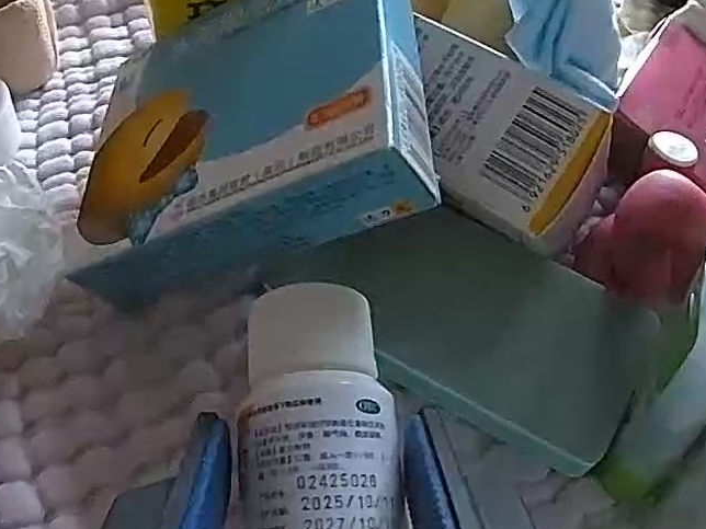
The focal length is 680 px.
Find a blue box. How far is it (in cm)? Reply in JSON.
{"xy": [260, 122], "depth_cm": 13.8}
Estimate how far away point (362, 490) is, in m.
0.105
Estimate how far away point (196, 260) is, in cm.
14.5
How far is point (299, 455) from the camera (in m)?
0.107
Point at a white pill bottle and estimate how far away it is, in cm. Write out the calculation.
Pixel: (317, 439)
Edge pixels: (234, 435), (399, 428)
Apparent span = √((399 − 234)² + (435 − 428)²) = 165 px
True span ≈ 2.8 cm
Distance from the camera = focal length × true span ÷ apparent span = 680 × 2.8 ÷ 165 = 11.5 cm
